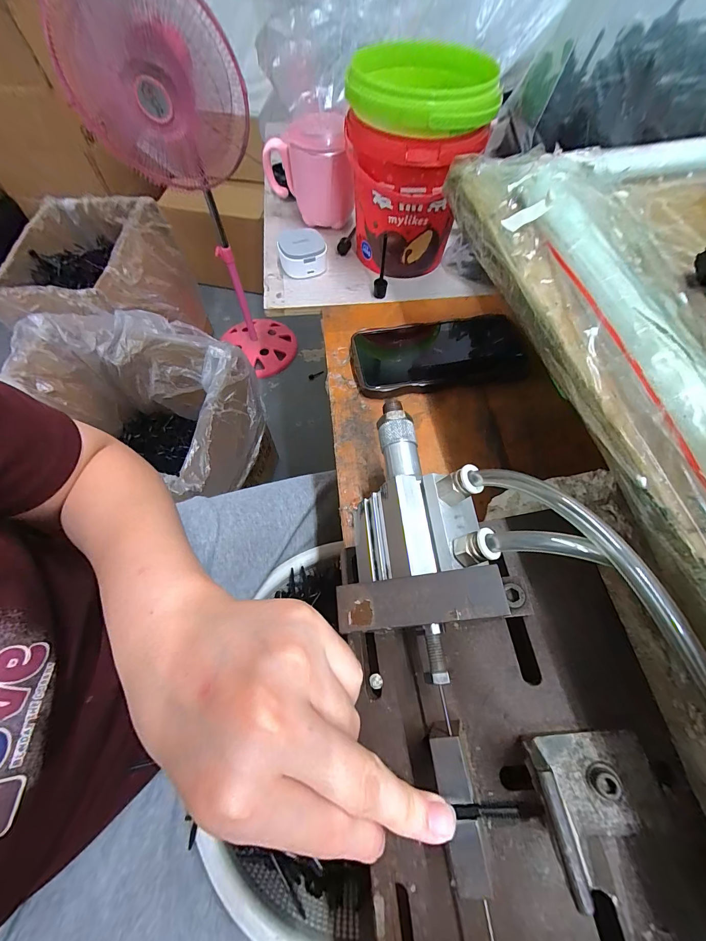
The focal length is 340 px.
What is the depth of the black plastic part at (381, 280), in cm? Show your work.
Endpoints: (385, 234), (379, 300)
Actual size ≈ 7.0 cm
Apparent size = √((385 − 379)² + (300 − 234)²) = 66 px
Distance = focal length × actual size / apparent size = 340 × 7.0 / 66 = 36.1 cm
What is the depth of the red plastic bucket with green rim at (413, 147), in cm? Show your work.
Endpoints: (422, 41), (422, 276)
Actual size ≈ 24.4 cm
Apparent size = 276 − 41 = 235 px
Distance = focal length × actual size / apparent size = 340 × 24.4 / 235 = 35.3 cm
